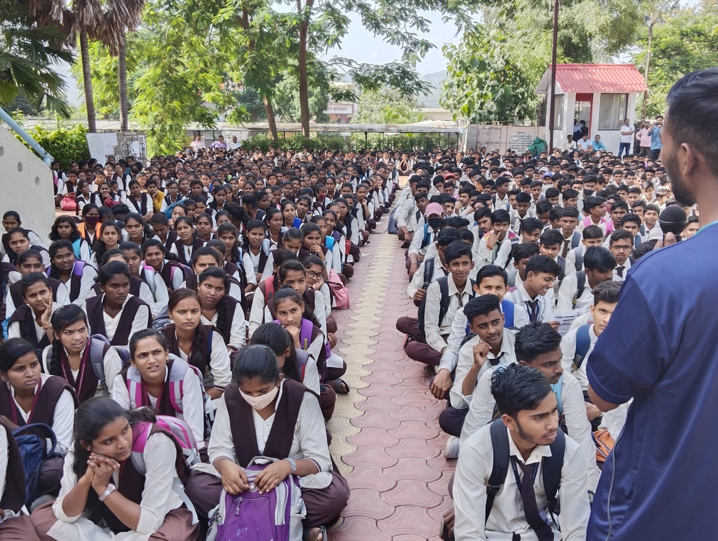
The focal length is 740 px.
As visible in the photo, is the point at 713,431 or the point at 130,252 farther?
the point at 130,252

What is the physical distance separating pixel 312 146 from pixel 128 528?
22411 mm

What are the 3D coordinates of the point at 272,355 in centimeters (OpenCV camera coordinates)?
(-38, 37, 318)

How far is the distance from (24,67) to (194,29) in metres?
11.8

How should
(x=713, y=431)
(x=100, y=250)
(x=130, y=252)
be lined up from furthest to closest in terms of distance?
1. (x=100, y=250)
2. (x=130, y=252)
3. (x=713, y=431)

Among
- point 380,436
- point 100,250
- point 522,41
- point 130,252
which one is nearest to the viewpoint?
point 380,436

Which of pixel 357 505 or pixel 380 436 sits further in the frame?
pixel 380 436

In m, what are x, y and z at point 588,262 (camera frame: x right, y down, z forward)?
(1.60, -0.05, 5.15)

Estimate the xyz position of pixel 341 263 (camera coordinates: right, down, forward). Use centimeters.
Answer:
(-21, -8, 859)

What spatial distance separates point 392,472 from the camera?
4090 millimetres

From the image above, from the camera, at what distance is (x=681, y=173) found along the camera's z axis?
1467 millimetres

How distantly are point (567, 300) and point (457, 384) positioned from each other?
5.73ft

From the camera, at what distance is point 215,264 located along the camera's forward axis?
5.66 metres

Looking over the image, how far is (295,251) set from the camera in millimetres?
6654

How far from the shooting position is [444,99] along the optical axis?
28.1m

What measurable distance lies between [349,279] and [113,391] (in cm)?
565

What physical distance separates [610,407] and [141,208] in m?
9.44

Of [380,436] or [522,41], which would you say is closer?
[380,436]

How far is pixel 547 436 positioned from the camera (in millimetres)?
2500

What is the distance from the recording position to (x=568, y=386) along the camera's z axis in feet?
10.4

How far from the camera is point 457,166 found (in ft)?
56.9

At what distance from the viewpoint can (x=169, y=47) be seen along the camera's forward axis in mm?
22870

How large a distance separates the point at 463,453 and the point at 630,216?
190 inches
